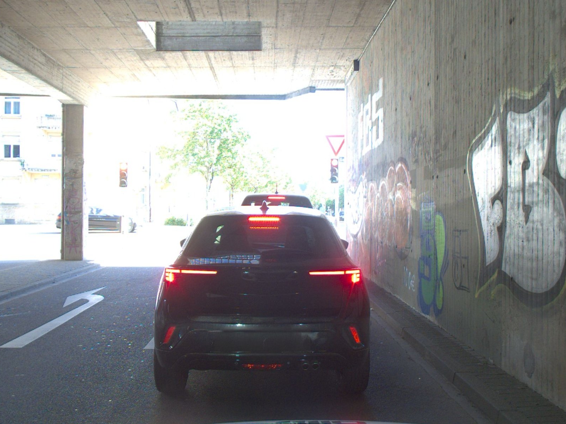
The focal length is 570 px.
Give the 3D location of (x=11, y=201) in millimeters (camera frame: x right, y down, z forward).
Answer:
(-22429, -829, 47437)

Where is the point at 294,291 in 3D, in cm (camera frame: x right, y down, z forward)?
(9, 56, 423)

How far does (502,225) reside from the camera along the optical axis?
17.9 ft

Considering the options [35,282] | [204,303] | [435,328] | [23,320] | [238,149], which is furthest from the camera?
[238,149]

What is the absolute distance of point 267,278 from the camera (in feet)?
14.0

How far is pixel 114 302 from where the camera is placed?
9.26 m

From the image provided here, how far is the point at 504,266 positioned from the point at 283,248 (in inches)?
91.0

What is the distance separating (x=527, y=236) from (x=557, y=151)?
0.84 meters

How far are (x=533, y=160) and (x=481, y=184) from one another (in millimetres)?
1144

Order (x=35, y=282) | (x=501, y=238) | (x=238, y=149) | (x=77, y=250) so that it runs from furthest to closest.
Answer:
(x=238, y=149)
(x=77, y=250)
(x=35, y=282)
(x=501, y=238)

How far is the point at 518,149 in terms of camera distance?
198 inches

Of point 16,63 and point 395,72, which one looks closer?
point 395,72

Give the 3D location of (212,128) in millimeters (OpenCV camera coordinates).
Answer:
(-6758, -7650, 55079)

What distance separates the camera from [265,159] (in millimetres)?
77911

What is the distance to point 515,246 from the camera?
5170mm

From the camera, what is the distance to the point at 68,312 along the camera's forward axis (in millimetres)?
8395

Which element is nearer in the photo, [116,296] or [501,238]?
[501,238]

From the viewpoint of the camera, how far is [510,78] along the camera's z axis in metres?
5.23

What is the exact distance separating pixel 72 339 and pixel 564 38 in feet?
19.1

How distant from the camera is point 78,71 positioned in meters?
14.2

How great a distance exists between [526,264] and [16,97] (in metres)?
16.5

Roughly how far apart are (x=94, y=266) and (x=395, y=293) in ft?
26.2

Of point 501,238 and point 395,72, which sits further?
point 395,72
